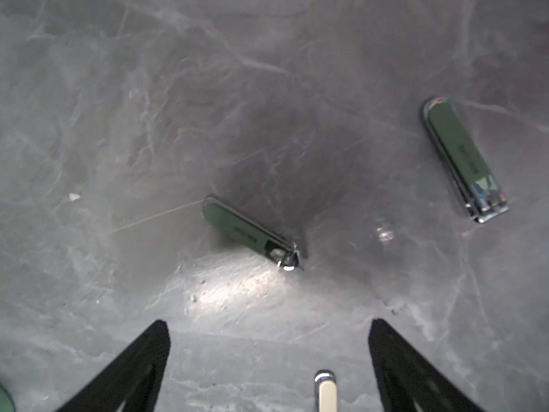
### Is the gap between the fingertips and the beige clipper @ column 325, row 390 smaller than 7 inches?
(1) No
(2) Yes
2

